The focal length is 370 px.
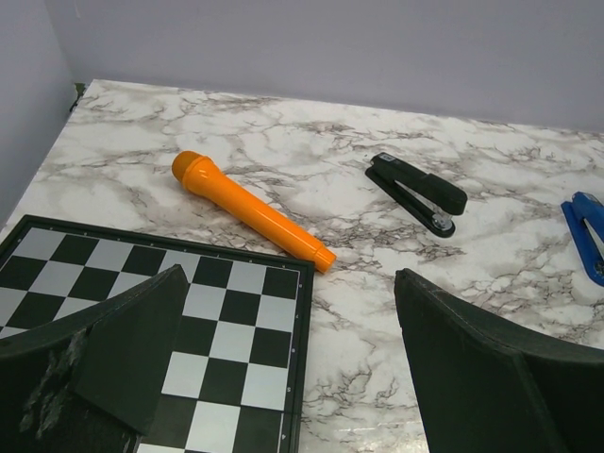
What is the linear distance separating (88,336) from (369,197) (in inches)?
18.38

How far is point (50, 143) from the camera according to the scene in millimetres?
545

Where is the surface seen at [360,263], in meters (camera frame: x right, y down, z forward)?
(0.067, 0.039, 0.445)

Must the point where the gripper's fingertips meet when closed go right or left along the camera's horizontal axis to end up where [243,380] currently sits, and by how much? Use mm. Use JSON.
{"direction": "left", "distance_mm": 47}

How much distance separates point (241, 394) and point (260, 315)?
7.5cm

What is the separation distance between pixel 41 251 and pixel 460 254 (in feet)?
1.57

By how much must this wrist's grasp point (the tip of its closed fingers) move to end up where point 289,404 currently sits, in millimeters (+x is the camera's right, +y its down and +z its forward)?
(-7, 128, 163)

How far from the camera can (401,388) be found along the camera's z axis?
356 millimetres

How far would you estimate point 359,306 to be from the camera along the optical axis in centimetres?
40.7

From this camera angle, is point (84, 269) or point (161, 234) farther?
point (161, 234)

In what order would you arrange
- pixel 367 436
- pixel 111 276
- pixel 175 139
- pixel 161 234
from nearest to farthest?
pixel 367 436
pixel 111 276
pixel 161 234
pixel 175 139

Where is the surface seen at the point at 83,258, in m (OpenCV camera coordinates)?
(-0.224, 0.028, 0.372)

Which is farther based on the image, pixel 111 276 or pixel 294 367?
pixel 111 276

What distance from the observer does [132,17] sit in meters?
0.55

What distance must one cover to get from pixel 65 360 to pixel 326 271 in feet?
1.14

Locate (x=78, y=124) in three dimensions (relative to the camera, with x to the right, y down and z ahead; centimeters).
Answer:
(-32.9, -15.6, 53.2)

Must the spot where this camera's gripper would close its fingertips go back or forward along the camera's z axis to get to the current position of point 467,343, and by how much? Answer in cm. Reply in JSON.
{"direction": "back", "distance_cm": 6.5}

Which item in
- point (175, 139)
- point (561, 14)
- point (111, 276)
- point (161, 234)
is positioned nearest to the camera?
point (111, 276)

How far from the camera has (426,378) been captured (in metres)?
0.11

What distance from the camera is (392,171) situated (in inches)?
20.21

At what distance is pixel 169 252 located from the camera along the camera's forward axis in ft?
1.28

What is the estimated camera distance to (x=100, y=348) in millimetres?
88

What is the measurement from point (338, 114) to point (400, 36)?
157mm

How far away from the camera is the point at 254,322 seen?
0.35 m

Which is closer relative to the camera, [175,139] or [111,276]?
[111,276]

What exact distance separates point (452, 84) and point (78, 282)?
25.82 inches

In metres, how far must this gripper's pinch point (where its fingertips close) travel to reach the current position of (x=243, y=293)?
0.23
